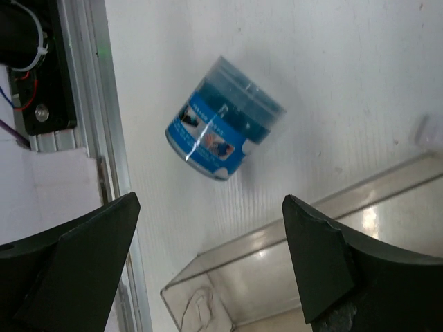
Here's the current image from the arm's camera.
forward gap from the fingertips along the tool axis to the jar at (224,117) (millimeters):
56
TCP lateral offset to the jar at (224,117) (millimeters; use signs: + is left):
-8
